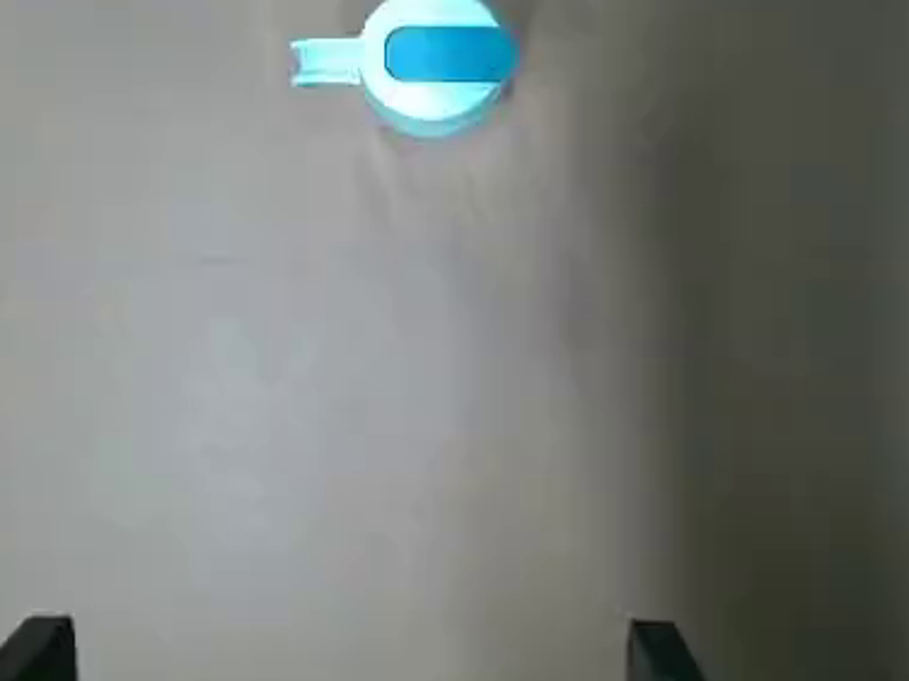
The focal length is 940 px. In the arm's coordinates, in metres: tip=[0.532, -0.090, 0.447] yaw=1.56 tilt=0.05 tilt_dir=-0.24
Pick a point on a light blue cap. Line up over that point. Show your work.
Light blue cap: at (433, 59)
Where the gripper would land: (415, 286)
Error right in the image ~ 0.012 m
Error up in the image ~ 0.119 m
Image right, in the arm's axes = (cos(yaw), sin(yaw)) = (cos(1.56), sin(1.56)) = (0.011, 1.000)
Image up, in the arm's axes = (-sin(yaw), cos(yaw)) = (-1.000, 0.011)
Move = error right * image right + error up * image up = 0.012 * (0.011, 1.000) + 0.119 * (-1.000, 0.011) = (-0.119, 0.013) m
Target = tip + move = (0.532, -0.090) + (-0.119, 0.013) = (0.413, -0.077) m
Distance to move = sqrt((-0.119)**2 + 0.013**2) = 0.120 m
Already lined up (within 0.02 m)? 0.120 >= 0.02, so no
